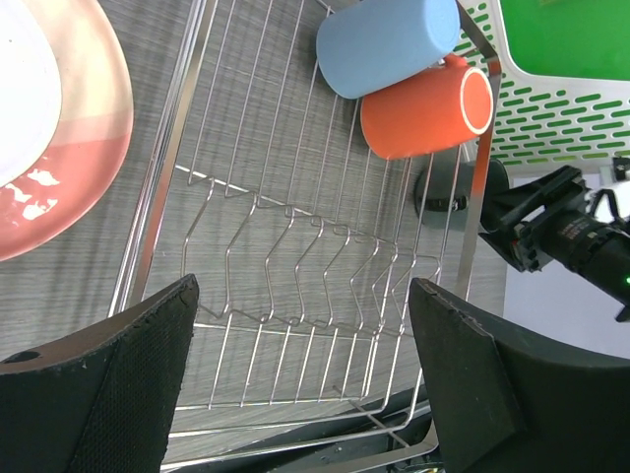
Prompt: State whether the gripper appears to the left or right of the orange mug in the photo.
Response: left

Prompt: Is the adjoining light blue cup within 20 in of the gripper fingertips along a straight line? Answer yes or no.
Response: Yes.

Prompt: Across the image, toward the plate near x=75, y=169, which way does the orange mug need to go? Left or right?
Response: left

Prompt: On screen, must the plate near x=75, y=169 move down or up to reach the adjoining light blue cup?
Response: up

